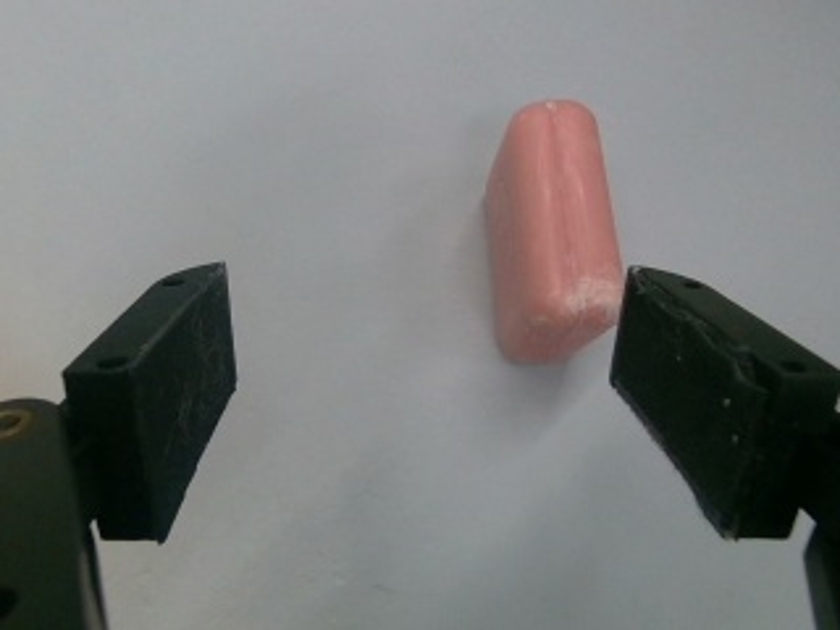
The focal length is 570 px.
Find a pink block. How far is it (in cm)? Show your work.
Position in the image: (549, 208)
Edge pixels: (542, 104), (563, 358)
Span in the image = √((563 - 542)² + (358 - 104)²) = 255 px
Actual span ≈ 8.3 cm
Depth = focal length · actual span / span in the image = 570 · 8.3 / 255 = 18.6 cm
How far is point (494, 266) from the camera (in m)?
0.21
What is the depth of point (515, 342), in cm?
19.1
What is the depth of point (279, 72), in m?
0.25
